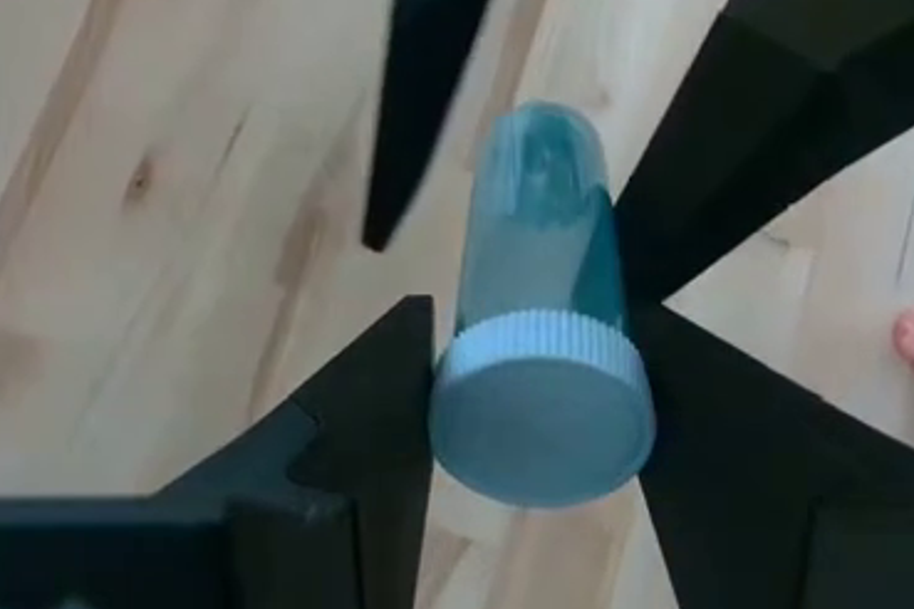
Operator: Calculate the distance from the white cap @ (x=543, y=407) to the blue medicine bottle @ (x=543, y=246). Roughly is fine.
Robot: 24 mm
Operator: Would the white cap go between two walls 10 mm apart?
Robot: Nope
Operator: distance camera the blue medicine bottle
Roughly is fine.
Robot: 103 mm
